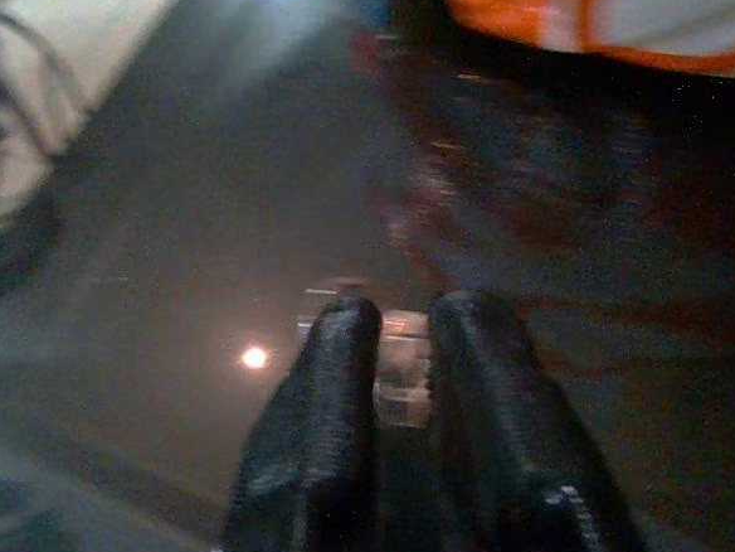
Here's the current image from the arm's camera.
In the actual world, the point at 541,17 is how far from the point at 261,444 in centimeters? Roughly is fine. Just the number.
14
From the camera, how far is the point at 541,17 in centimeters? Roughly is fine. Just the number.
15
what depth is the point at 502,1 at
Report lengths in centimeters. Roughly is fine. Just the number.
15
